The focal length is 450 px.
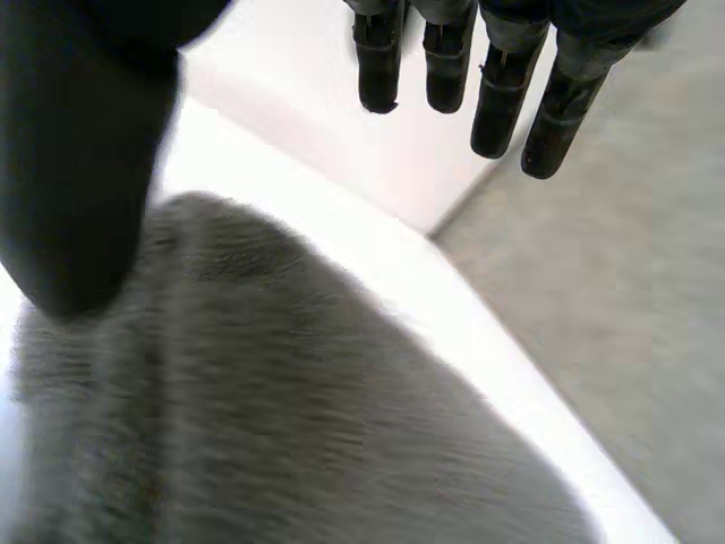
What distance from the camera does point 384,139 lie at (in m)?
0.719

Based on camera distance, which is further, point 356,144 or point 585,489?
point 356,144

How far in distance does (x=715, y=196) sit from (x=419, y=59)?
17.20 inches

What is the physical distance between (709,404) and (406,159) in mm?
530

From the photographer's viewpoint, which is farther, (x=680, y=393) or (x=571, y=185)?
(x=571, y=185)

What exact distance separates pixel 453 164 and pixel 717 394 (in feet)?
1.648

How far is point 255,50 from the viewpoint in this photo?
0.575m

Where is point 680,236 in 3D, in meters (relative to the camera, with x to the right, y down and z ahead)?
(0.422, -0.042, 0.580)

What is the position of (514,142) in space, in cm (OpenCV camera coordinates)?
(29.1, -23.4, 82.7)

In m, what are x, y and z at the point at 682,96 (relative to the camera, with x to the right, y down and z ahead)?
(0.467, -0.247, 0.637)

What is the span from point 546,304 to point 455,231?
0.801 feet

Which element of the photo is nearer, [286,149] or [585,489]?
[585,489]

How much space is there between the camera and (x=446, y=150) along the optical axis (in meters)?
0.773

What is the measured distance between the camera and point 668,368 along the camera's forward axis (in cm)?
54.3

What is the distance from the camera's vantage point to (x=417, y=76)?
673 millimetres

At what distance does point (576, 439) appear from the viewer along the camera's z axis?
527mm

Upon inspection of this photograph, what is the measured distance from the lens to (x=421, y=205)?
2.719ft

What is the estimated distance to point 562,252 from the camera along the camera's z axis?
69.4 centimetres

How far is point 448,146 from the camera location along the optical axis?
769mm

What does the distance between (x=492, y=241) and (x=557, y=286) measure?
0.501 ft

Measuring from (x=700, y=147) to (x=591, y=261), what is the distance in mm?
201
